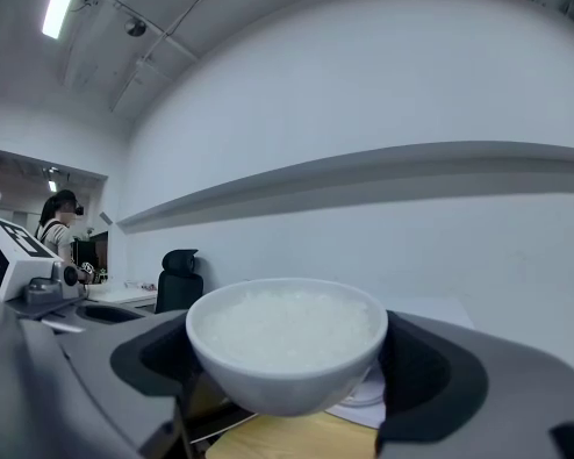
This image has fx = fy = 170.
### Distance of point 300,320 relative to point 296,76?
a. 1.067 metres
b. 1.793 metres
c. 0.635 metres
d. 0.377 metres
a. 1.067 metres

### Please report how much more distance separates the camera from point 296,76 than from point 301,323.
a. 0.654 metres
b. 0.396 metres
c. 0.240 metres
a. 0.654 metres

### Could you estimate how far point 213,155 is from the camera?
a. 0.932 metres
b. 1.887 metres
c. 3.820 metres
a. 0.932 metres

